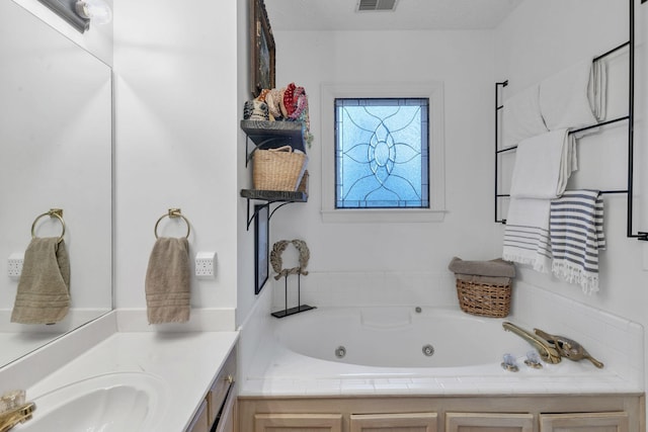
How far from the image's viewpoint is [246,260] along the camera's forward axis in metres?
1.40

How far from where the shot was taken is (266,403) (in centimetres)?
119

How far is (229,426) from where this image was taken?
1.07 meters

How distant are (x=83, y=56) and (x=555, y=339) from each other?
2357mm

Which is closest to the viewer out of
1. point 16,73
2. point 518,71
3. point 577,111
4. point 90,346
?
point 16,73

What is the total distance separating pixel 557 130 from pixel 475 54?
3.14 ft

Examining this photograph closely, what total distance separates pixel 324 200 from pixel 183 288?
1.19 meters

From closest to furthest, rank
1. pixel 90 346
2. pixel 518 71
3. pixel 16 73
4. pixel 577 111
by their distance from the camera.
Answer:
pixel 16 73, pixel 90 346, pixel 577 111, pixel 518 71

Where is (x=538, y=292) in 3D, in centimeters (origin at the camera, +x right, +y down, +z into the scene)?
(127, 46, 175)

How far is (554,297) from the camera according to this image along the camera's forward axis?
164 centimetres

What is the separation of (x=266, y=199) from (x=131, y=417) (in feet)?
2.82

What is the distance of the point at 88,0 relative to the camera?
1.03m

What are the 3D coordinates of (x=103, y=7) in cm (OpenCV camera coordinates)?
(-78, -74, 105)

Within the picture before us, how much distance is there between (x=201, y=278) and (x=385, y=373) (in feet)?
2.88

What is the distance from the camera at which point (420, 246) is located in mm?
2168

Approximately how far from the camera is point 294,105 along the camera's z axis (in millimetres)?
1265

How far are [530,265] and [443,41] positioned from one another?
65.0 inches

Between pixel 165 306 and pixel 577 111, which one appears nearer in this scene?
pixel 165 306

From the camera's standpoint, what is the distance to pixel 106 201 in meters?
1.19

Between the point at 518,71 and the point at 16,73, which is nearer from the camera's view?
the point at 16,73

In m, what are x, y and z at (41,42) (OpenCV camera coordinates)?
(-0.87, -0.53, 0.91)

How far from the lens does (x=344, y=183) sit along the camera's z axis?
7.23 ft

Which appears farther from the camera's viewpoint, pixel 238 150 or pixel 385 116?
pixel 385 116
